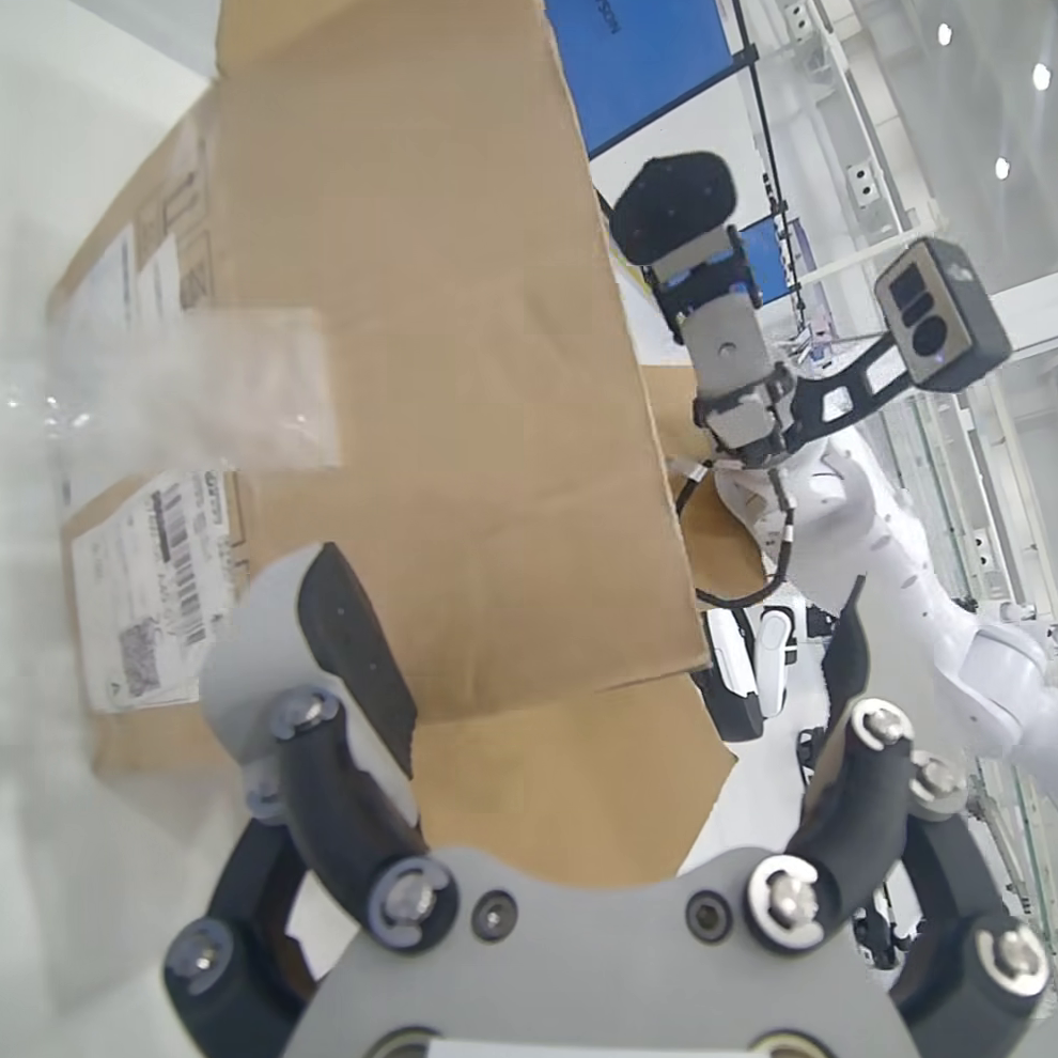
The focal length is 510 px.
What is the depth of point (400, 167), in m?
0.138
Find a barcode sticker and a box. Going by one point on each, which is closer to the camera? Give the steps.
Barcode sticker: pixel (152, 574), depth ≈ 17.6 cm
Box: pixel (380, 162), depth ≈ 13.9 cm
Compare the depths: 13.9 < 17.6
Closer to the camera: box
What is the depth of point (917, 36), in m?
4.452
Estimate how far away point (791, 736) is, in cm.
394.0
